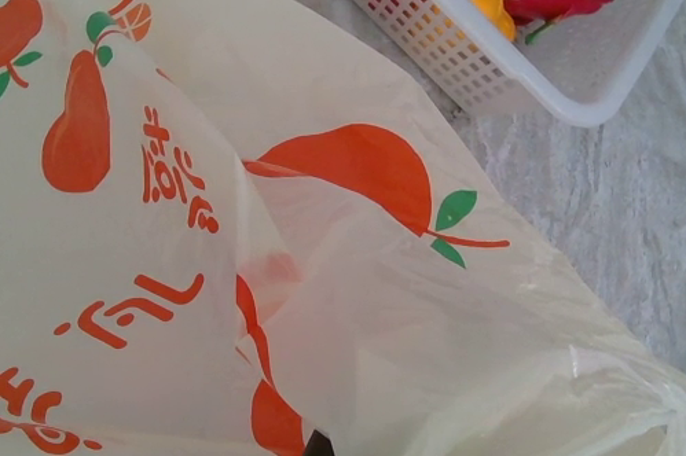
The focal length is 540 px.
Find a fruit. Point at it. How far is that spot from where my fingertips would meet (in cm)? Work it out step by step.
Where the fingertips would meet: pixel (363, 404), depth ≈ 9.6 cm
Fruit: pixel (77, 140), depth ≈ 26.4 cm
Forward = object depth − fingertip depth = 26.4 − 9.6 = 16.8 cm
Right of the fingertips ≈ -13.9 cm
Down from the fingertips ≈ -7.2 cm
Straight-line distance = √(forward² + right² + down²) = √(16.8² + (-13.9)² + (-7.2)²) = 23.0 cm
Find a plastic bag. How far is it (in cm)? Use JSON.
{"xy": [172, 302], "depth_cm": 25.7}
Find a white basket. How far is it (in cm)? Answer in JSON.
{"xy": [584, 65], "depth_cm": 35.4}
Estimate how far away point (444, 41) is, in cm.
33.2
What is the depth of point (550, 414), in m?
0.079
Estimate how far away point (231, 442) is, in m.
0.249
